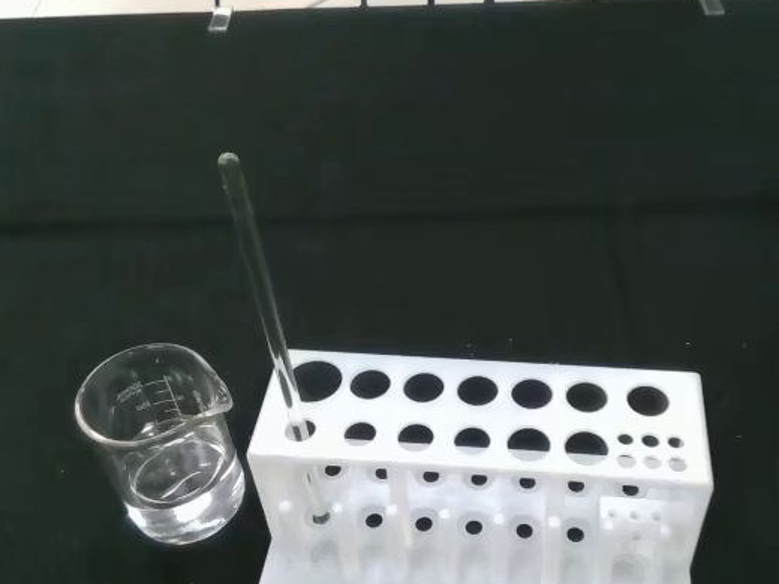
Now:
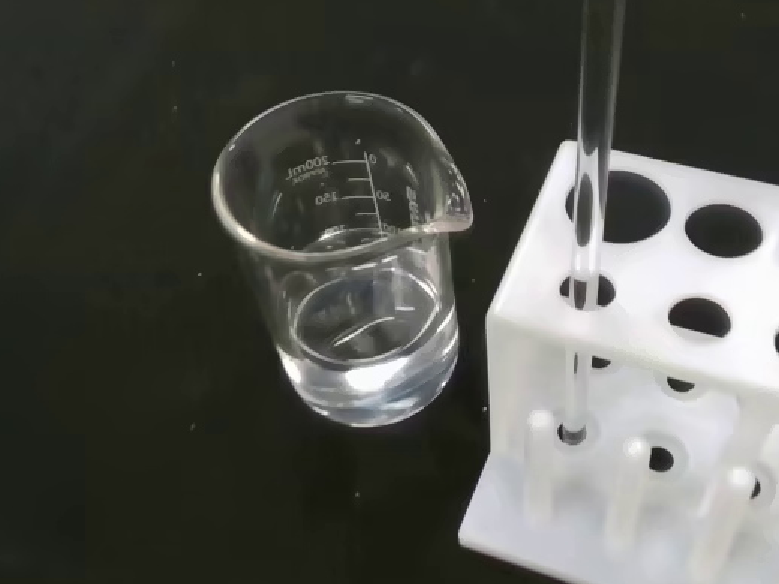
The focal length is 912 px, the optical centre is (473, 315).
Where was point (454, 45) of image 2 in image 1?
[215, 284]
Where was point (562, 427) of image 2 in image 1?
[314, 515]
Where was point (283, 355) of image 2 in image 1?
[129, 507]
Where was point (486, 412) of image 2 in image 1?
[264, 515]
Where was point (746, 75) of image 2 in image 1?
[407, 276]
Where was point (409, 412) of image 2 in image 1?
[218, 527]
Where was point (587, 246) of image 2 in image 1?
[293, 406]
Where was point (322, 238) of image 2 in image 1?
[145, 430]
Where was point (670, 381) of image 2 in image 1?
[377, 473]
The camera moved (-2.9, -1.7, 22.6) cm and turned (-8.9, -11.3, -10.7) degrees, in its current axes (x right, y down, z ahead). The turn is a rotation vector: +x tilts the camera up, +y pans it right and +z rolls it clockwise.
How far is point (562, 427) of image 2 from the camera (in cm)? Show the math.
In image 1: (314, 515)
Lens distortion: small
Without the rotation = (314, 515) rotated by (8.9, 11.3, 10.7) degrees = (476, 353)
Disparity in x = 476 - 562 = -86 px
Pixels from centre = 476 - 473 = 3 px
Depth = (focal length * move right - pixels from centre * move ahead) / disparity = (912 * (-2.9) - 3 * 22.6) / (-86) = (-2644.8 - 67.8) / (-86) = -2712.6 / (-86) = 31.5 cm
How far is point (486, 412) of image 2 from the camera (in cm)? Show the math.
In image 1: (264, 515)
Lens distortion: small
Without the rotation = (264, 515) rotated by (8.9, 11.3, 10.7) degrees = (430, 344)
Disparity in y = 344 - 412 = -68 px
Pixels from centre = 344 - 315 = 29 px
Depth = (focal length * move down - pixels from centre * move ahead) / disparity = (912 * (-1.7) - 29 * 22.6) / (-68) = (-1550.4 - 655.4) / (-68) = -2205.8 / (-68) = 32.4 cm
